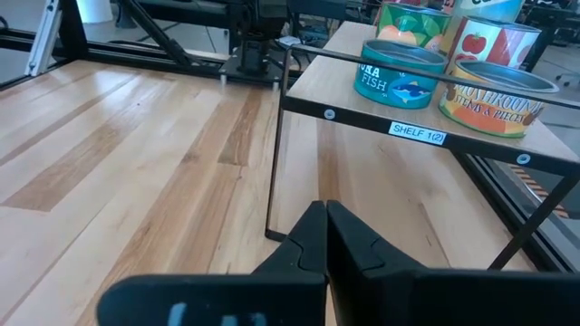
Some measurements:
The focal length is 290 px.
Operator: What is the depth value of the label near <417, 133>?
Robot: About 19.6 centimeters.
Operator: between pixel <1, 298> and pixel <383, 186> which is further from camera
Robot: Pixel <383, 186>.
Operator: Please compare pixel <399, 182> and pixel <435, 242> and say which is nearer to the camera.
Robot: Pixel <435, 242>.
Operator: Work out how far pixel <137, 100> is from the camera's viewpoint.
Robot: About 49.0 centimeters.
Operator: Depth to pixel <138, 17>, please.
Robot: About 57.8 centimeters.
